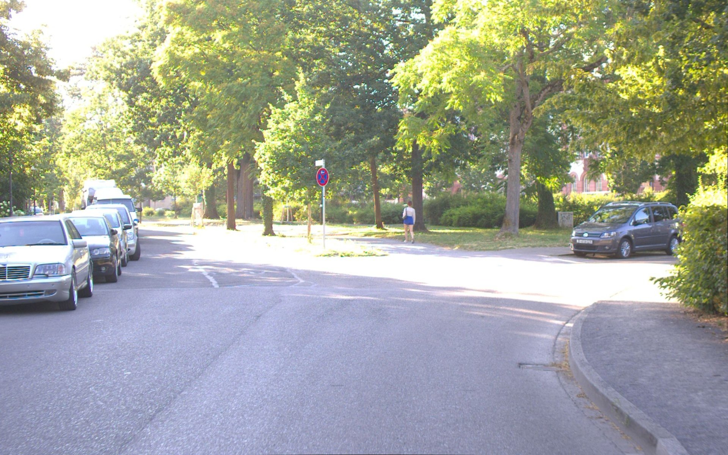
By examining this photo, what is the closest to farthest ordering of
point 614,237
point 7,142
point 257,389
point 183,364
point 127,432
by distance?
point 127,432 < point 257,389 < point 183,364 < point 614,237 < point 7,142

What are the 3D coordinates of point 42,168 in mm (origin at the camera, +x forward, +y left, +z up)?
(50296, 12343, 2070)

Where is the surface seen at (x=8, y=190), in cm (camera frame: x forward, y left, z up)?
(4950, 1345, 123)

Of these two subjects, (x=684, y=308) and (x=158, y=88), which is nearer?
(x=684, y=308)

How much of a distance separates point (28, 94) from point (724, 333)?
102 feet

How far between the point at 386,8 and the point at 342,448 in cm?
5026

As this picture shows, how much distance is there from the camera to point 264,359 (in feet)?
42.6

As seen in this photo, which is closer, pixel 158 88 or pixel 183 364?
pixel 183 364

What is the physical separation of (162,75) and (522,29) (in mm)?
30632

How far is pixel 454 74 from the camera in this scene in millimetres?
40905

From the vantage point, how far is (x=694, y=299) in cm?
1714

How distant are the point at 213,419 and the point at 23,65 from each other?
110ft

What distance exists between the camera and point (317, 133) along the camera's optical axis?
162 ft

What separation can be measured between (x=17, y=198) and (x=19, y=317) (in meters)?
31.1

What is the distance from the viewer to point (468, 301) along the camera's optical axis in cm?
2125

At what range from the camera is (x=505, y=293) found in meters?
23.0

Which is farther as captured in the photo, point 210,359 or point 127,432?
point 210,359

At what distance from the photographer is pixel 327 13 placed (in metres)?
59.2

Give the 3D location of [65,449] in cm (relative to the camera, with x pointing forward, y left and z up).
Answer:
(813, 185, -141)

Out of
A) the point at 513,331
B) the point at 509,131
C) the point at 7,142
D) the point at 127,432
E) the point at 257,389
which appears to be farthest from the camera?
the point at 509,131

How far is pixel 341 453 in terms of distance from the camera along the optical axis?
26.8 feet

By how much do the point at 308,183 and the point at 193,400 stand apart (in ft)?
124

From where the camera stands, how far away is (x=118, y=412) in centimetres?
954
